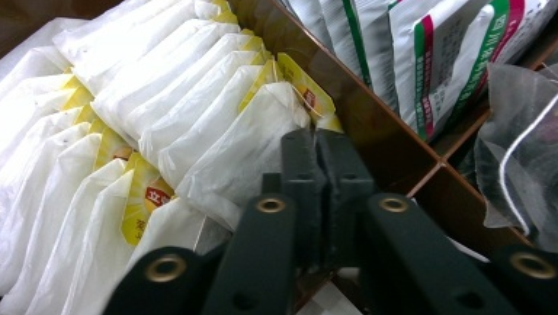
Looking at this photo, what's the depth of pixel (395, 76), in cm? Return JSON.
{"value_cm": 10.5}
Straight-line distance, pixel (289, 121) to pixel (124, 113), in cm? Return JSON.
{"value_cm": 5.7}
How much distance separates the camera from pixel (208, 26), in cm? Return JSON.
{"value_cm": 11.9}
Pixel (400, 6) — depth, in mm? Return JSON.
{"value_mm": 95}
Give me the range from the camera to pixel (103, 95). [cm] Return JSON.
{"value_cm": 10.9}
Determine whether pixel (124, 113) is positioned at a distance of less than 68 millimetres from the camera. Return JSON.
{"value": false}
